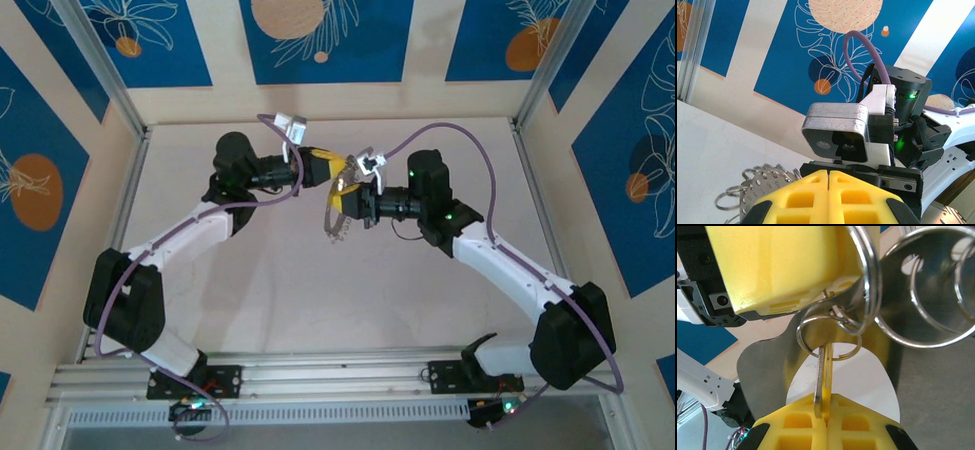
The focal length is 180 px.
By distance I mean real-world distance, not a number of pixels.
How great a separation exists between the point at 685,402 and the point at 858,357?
877 mm

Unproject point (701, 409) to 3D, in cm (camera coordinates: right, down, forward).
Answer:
(-50.7, 29.2, 74.3)

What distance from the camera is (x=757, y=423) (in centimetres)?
6.5

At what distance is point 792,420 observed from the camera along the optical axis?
0.071 metres

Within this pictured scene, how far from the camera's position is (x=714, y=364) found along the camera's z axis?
71.7 centimetres

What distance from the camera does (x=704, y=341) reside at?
0.664m

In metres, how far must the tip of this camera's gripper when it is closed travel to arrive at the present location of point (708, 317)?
0.189

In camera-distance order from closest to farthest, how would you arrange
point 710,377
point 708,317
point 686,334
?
1. point 708,317
2. point 710,377
3. point 686,334

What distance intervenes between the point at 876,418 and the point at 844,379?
1.335 feet

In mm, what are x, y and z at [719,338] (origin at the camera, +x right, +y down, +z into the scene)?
(-391, 3, 674)

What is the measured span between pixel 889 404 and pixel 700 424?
69.1cm

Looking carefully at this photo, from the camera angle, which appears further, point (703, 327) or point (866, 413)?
point (703, 327)

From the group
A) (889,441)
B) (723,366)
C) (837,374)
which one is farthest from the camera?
(723,366)

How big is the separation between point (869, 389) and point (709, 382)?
0.348 meters

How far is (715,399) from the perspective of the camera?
0.389 meters

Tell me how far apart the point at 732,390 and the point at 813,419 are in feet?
1.403

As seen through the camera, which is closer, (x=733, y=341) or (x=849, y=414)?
(x=849, y=414)

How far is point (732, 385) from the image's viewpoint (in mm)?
434

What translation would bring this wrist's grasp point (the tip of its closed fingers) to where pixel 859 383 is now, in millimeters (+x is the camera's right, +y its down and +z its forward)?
(80, 75, 342)

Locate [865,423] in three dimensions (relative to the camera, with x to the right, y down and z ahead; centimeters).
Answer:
(1.6, 3.3, 7.0)

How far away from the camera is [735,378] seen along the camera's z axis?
2.543ft

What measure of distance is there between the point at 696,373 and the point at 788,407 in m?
0.389

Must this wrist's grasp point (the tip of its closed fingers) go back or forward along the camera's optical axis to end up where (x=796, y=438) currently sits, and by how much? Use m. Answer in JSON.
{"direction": "back", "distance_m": 0.035}

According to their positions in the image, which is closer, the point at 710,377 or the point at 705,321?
the point at 705,321

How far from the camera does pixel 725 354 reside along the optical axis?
2.332ft

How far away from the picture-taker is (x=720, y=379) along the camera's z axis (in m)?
0.413

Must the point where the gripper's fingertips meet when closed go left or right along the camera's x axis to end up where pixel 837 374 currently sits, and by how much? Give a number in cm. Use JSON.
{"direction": "right", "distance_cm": 3.3}
